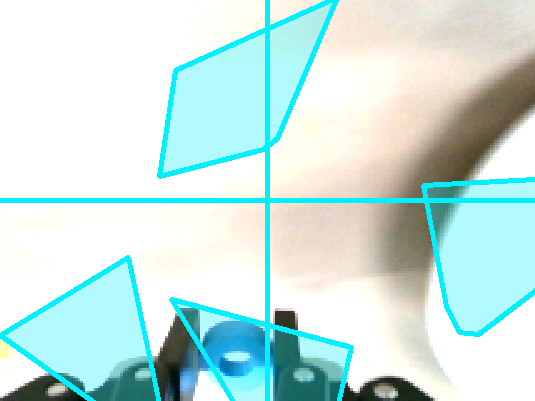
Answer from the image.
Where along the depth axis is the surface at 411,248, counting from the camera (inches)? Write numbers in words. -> eight inches
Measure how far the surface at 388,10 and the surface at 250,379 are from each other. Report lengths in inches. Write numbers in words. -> five inches
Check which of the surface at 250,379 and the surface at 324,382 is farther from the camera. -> the surface at 250,379
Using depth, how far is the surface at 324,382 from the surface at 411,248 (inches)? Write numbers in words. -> four inches
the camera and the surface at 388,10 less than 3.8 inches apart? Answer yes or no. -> no
